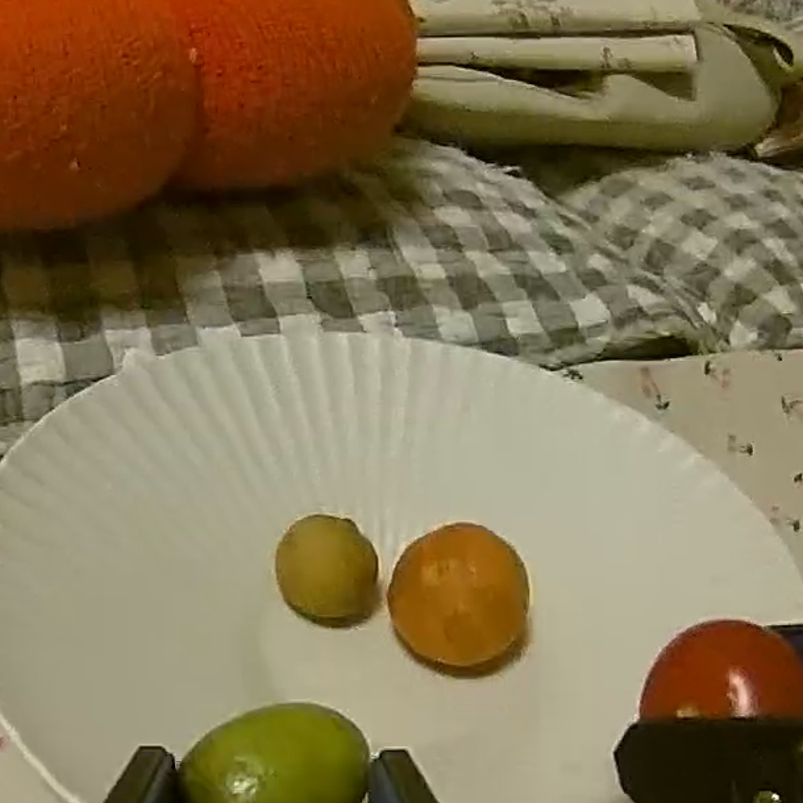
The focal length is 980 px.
**Question:** Find the big orange pumpkin cushion located at (12, 53) in the image. Is the orange fruit located at (460, 595) to the right or left of it?
**Answer:** Right

**Question:** Is the small olive-green fruit located at (324, 569) narrower than a width of 2 in? Answer yes or no.
**Answer:** Yes

**Question:** In camera depth, does carrying the orange fruit located at (460, 595) to the tomato located at (729, 672) take it farther from the lens or closer to the lens?
**Answer:** Closer

**Question:** Which way must the white ribbed plate located at (157, 435) move to reach the big orange pumpkin cushion located at (12, 53), left or right?
**Answer:** Left

**Question:** In the picture, would the big orange pumpkin cushion located at (12, 53) be moved right or left to get to the tomato located at (729, 672)?
**Answer:** Right

**Question:** Imagine sliding the green fruit located at (275, 786) to where the orange fruit located at (460, 595) is: how far left/right, up/down and forward/back does it go, by the camera's axes?
**Answer:** 1.8 in right; 0.9 in up; 3.8 in forward

**Question:** Is the small olive-green fruit located at (324, 569) to the right of the white ribbed plate located at (157, 435) or to the left of it, in the image?
**Answer:** Right

**Question:** Is the white ribbed plate located at (157, 435) at a smaller or larger distance from the camera than the tomato located at (729, 672)? Say closer or farther.
**Answer:** Farther

